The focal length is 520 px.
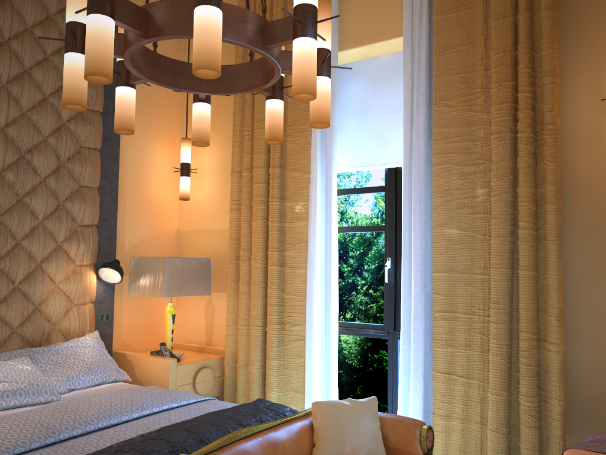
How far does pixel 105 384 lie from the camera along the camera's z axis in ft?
11.9

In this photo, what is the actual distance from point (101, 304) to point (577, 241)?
10.9ft

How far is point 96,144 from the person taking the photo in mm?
4001

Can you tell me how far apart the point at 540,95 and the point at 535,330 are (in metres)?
1.35

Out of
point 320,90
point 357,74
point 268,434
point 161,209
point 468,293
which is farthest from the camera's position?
point 161,209

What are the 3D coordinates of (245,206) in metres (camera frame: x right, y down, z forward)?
(-0.45, -0.25, 4.10)

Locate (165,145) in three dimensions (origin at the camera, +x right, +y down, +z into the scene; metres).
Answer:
(-1.23, -0.83, 4.70)

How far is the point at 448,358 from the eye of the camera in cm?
325

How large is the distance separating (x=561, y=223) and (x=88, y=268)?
10.7 feet

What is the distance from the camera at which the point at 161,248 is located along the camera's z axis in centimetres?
463

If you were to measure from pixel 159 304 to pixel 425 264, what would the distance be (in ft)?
7.96

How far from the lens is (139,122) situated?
14.6ft

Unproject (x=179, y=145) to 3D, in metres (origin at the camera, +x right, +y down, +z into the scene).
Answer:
(-1.14, -0.86, 4.84)

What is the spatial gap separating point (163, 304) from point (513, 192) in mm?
3047

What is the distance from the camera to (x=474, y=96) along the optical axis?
10.7 ft

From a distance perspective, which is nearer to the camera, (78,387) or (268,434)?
(268,434)

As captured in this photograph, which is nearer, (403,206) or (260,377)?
(403,206)

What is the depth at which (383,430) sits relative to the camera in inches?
104

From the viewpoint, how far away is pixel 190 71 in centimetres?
236

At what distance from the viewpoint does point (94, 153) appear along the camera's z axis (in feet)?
13.1

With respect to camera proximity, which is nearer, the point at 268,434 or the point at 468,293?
the point at 268,434

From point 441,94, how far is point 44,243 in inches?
112

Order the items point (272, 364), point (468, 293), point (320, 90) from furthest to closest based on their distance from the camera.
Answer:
point (272, 364) → point (468, 293) → point (320, 90)
